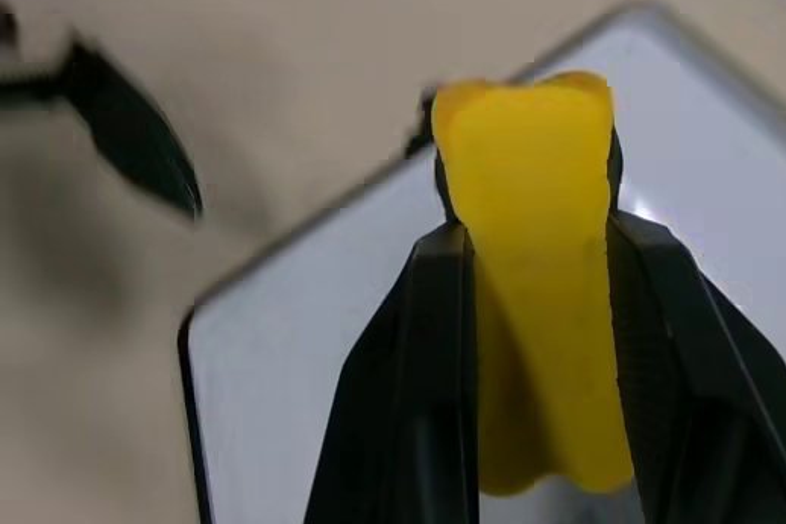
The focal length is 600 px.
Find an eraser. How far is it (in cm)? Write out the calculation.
Pixel: (531, 260)
Edges: (519, 85), (565, 477)
Span in pixels = √((565 − 519)² + (477 − 85)²) = 395 px
Physical span ≈ 6.2 cm
Distance = focal length × physical span ÷ span in pixels = 600 × 6.2 ÷ 395 = 9.4 cm
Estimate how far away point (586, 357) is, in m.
0.092
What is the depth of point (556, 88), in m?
0.096
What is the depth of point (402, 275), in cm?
8.6
